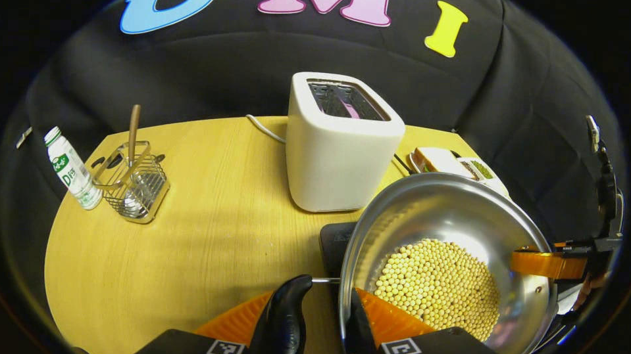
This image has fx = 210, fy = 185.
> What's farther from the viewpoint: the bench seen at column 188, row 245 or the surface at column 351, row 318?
the bench seen at column 188, row 245
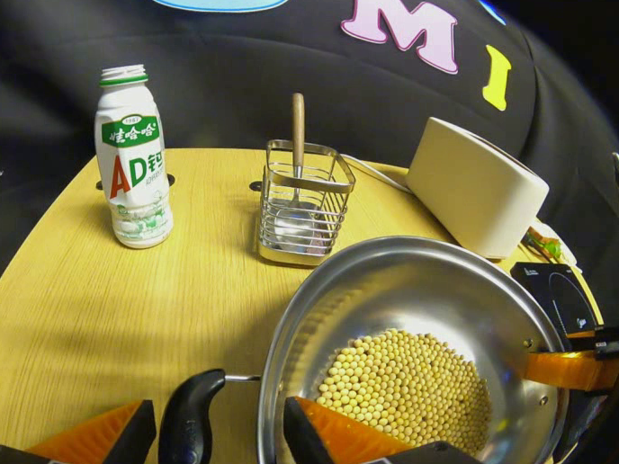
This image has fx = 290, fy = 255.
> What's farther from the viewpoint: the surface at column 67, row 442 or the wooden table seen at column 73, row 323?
the wooden table seen at column 73, row 323
